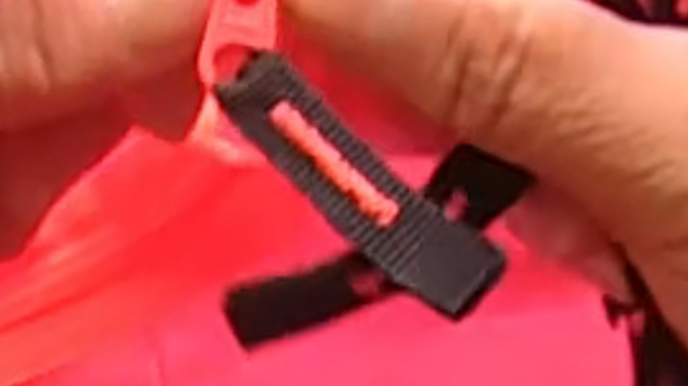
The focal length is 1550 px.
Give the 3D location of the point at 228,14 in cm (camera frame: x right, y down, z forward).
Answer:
(-1.6, -2.4, 21.1)

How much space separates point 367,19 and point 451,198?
0.090 ft

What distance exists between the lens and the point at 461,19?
203 millimetres

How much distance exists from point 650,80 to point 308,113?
4.4 centimetres

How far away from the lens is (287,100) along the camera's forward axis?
0.683 feet

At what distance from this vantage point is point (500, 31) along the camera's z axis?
202mm

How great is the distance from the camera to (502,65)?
0.202 meters

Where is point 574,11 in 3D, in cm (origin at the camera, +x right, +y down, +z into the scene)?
(2.9, -2.3, 20.2)

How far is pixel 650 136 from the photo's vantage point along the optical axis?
0.199 meters

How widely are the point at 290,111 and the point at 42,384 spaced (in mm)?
154

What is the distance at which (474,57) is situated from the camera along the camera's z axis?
0.203 m

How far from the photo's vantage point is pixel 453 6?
0.204 m

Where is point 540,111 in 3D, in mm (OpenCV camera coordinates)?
(25, -11, 201)

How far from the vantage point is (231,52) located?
0.692 feet

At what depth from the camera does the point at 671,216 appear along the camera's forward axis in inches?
7.89
